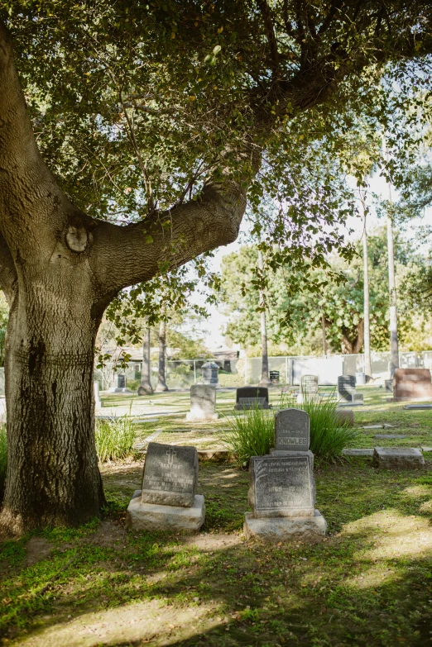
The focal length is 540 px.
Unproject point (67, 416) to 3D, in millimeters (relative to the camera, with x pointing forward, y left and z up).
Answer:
(5430, 1496, -942)

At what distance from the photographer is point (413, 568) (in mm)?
4621

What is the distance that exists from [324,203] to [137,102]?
4552 mm

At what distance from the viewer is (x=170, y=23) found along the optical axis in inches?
207

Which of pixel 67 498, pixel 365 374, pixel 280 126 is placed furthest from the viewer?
pixel 365 374

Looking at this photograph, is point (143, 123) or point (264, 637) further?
point (143, 123)

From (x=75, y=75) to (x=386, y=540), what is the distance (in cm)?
674

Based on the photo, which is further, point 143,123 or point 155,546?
point 143,123

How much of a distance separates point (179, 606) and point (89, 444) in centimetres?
210

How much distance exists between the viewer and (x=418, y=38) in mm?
6664

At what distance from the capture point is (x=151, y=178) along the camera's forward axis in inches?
243

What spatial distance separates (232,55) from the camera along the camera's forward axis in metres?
5.81

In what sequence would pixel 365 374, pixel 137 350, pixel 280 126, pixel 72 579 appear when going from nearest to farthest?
1. pixel 72 579
2. pixel 280 126
3. pixel 365 374
4. pixel 137 350

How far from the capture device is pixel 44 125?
24.4 feet

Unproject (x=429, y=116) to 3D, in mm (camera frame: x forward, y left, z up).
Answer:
(7059, -2790, 2719)

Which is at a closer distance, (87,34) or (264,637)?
(264,637)

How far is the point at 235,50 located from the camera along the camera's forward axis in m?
6.12

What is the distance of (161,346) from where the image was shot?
32.1 metres

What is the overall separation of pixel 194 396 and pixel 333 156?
405 inches

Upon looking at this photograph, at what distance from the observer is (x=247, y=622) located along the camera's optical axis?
3.78m

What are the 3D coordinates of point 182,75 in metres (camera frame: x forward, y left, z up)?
(6.04, 0.38, 2.78)

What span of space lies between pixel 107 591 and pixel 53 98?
6.16 meters

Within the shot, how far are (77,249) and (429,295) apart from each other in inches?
623
